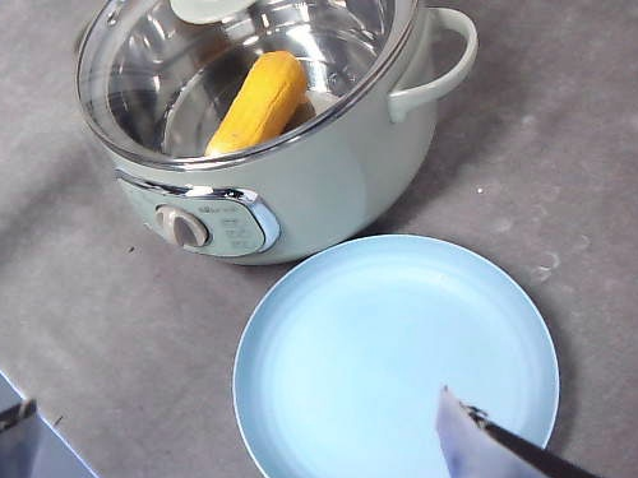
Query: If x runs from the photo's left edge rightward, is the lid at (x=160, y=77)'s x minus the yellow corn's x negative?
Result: yes
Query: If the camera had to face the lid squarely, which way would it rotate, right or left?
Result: left
